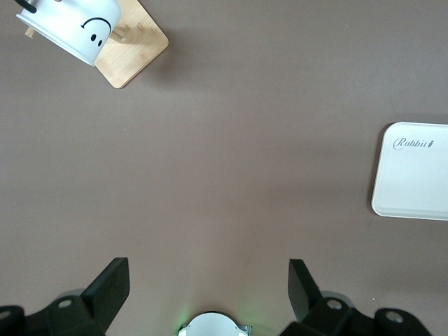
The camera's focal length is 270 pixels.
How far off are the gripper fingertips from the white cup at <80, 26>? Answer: 32.8 centimeters, roughly.
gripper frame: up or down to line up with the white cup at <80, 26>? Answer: The gripper should go up.
